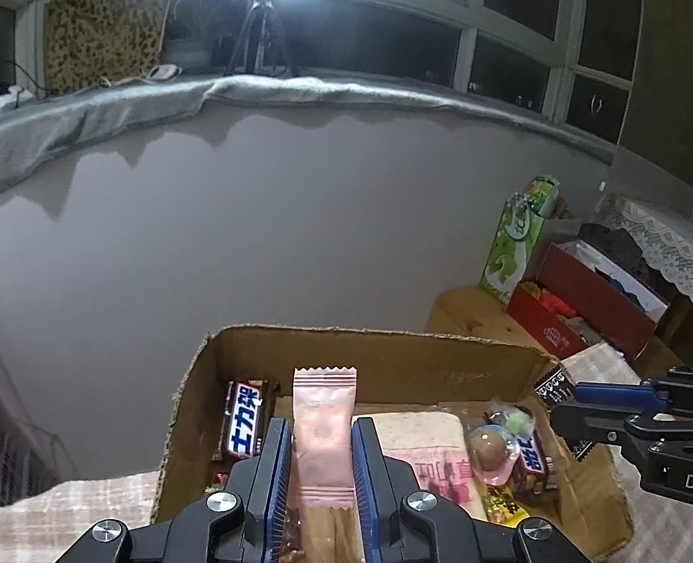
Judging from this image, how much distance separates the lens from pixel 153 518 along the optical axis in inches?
4.97

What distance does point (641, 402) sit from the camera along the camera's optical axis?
14.6cm

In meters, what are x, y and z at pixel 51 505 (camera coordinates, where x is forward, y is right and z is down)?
(0.158, -0.191, 0.139)

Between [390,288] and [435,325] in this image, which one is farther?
[435,325]

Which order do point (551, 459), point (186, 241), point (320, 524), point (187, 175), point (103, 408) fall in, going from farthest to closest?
point (103, 408) → point (186, 241) → point (187, 175) → point (551, 459) → point (320, 524)

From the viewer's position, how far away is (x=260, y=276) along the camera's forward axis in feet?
2.104

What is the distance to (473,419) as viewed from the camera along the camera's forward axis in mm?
271

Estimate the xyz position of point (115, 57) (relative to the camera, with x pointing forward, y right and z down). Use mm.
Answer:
(809, -636, -673)

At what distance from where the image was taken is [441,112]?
24.85 inches

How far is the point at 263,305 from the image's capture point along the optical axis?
676 millimetres

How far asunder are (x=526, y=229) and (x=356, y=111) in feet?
1.567

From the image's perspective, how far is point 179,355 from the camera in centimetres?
64.4

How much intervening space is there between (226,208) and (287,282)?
7.23 inches

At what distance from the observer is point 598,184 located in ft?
3.205

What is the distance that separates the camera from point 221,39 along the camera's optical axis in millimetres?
888

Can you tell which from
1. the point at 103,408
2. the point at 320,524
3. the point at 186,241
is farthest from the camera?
the point at 103,408

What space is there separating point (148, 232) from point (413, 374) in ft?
1.446

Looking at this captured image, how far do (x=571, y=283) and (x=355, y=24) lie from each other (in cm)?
110.9

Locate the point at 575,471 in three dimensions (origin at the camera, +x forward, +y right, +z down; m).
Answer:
(0.208, 0.164, 0.125)

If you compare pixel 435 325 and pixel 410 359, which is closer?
pixel 410 359

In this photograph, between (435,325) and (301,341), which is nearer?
(301,341)

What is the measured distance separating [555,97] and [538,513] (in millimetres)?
2156

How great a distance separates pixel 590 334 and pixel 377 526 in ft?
2.751
